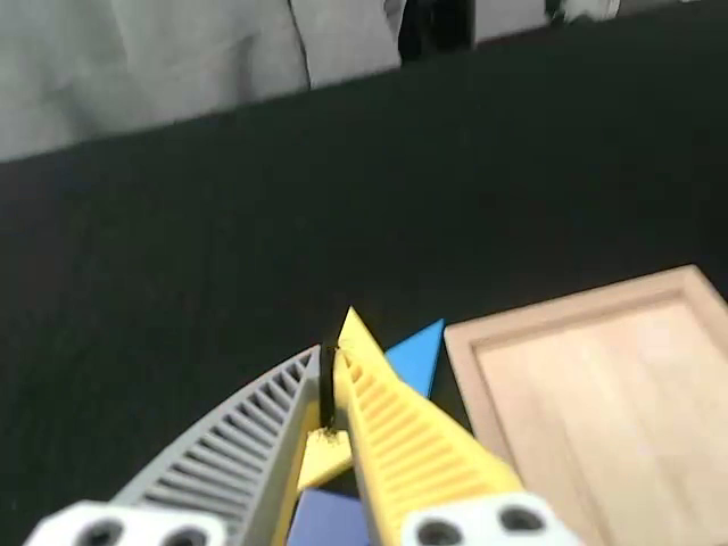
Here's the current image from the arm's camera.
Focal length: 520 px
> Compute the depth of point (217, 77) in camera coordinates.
About 56.4cm.
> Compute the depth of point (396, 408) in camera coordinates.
About 10.3cm.
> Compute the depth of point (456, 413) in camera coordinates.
About 23.1cm.
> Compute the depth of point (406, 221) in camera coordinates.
About 31.1cm.
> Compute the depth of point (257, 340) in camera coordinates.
About 28.2cm.
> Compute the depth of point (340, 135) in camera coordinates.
About 37.8cm.
